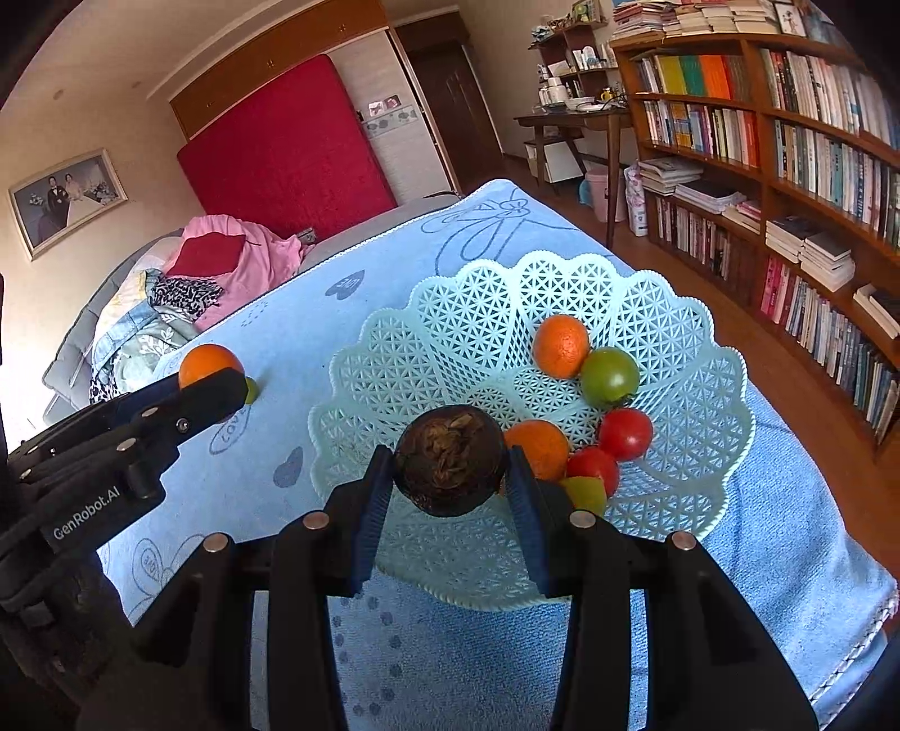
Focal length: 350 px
After turning this image a quarter turn clockwise, is the dark brown round fruit located at (449, 463) above or below the green tomato located at (609, 375)?
Answer: Above
If the robot finishes with the green tomato located at (609, 375) and moves on to the dark brown round fruit located at (449, 463), is its sideways motion in the image to the left or right?
Answer: Left
Which direction should the green tomato located at (609, 375) be pushed, away from the camera or toward the camera, so it ends up the same distance from the lens as the dark brown round fruit located at (449, 463)?
Answer: Toward the camera
Suppose the lens is sharp at the distance of the dark brown round fruit located at (449, 463). Is the green tomato located at (609, 375) blurry from being in front of the focus or behind the focus?
Answer: Behind the focus
